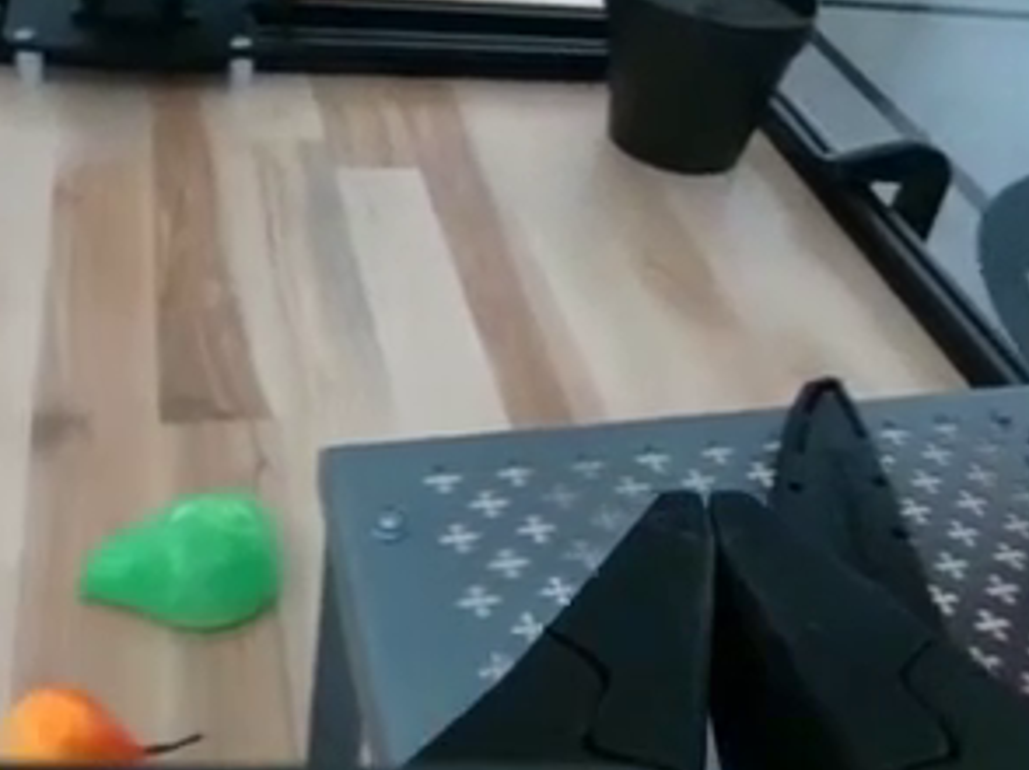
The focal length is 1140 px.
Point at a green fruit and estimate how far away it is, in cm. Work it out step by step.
Pixel: (183, 568)
Edge pixels: (89, 561), (278, 561)
Apparent size = 278 − 89 = 189 px
Physical size ≈ 5.9 cm
Distance = focal length × physical size / apparent size = 1140 × 5.9 / 189 = 35.6 cm
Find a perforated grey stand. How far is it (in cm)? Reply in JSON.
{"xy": [477, 519], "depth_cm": 23.1}
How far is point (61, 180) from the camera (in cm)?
53.2
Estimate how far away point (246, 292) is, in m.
0.492
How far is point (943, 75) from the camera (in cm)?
316.8
